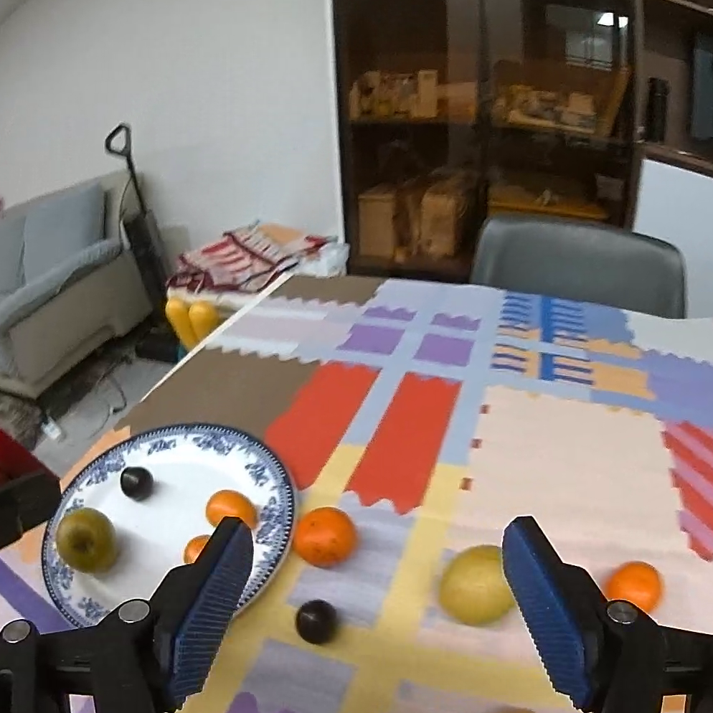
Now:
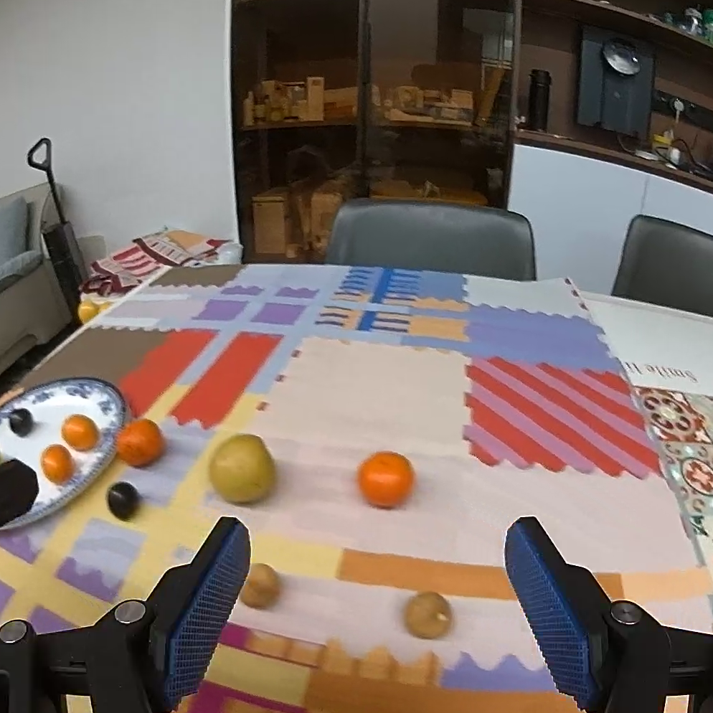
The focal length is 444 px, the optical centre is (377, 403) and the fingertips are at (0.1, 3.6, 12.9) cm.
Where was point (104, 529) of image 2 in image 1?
[290, 655]
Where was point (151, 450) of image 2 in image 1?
[343, 548]
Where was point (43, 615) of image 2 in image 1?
out of view
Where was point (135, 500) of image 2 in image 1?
[331, 620]
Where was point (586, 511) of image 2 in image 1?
out of view
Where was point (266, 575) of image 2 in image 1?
out of view
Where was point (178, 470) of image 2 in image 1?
[377, 573]
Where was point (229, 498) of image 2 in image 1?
[457, 618]
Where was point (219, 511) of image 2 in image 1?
[444, 632]
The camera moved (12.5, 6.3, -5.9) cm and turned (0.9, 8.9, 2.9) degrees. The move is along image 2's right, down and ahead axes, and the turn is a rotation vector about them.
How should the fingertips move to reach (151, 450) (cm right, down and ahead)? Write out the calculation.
Same point in image 1: (343, 548)
Lens distortion: too large to triangulate
Estimated depth ≈ 32.3 cm
Right of the camera ≈ -18.2 cm
Down from the camera ≈ 3.7 cm
Offset = (right, down, depth) - fingertips = (-18.2, 3.7, 32.3) - (0.1, 3.6, 12.9) = (-18.3, 0.1, 19.4) cm
If I closed now, would that point be between the fingertips? no
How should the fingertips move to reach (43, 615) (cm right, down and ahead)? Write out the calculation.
Same point in image 1: out of view, so can't triangulate
Estimated depth ≈ 21.0 cm
Right of the camera ≈ -22.7 cm
Down from the camera ≈ 14.4 cm
Offset = (right, down, depth) - fingertips = (-22.7, 14.4, 21.0) - (0.1, 3.6, 12.9) = (-22.8, 10.8, 8.1) cm
If I closed now, would that point be between the fingertips? no
